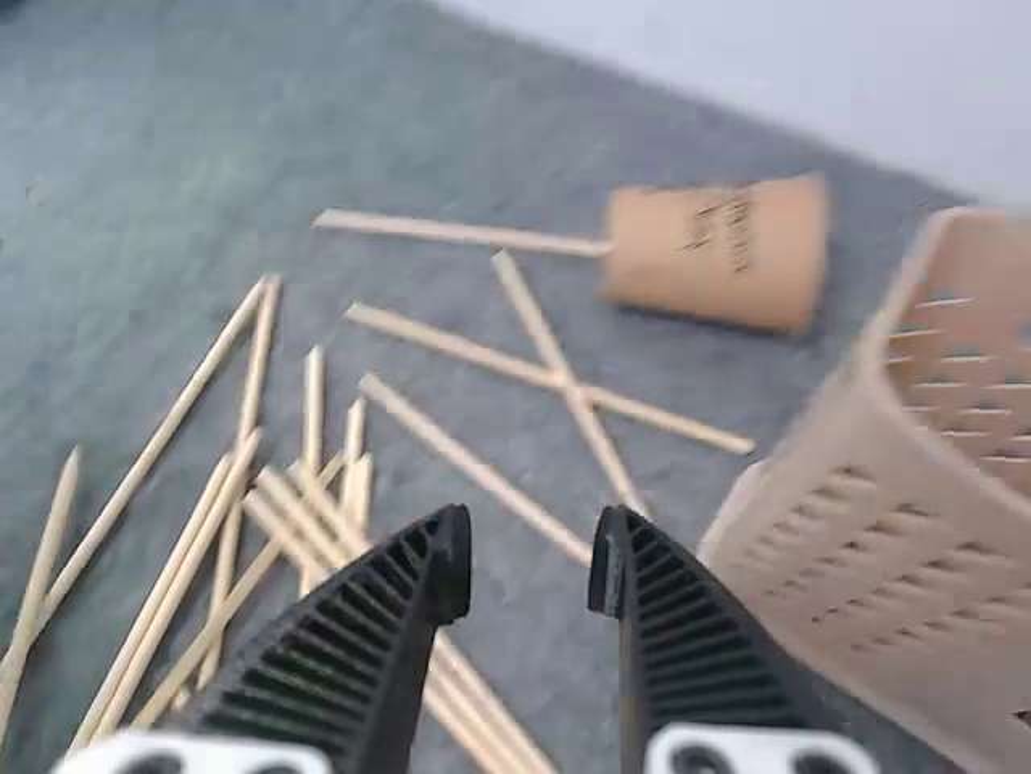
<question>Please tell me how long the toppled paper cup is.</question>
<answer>approx. 90 mm</answer>
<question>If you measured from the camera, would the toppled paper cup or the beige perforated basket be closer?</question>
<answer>the beige perforated basket</answer>
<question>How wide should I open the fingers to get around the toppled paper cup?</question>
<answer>approx. 59 mm</answer>
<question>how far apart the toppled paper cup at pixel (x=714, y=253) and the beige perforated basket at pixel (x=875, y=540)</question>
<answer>approx. 155 mm</answer>
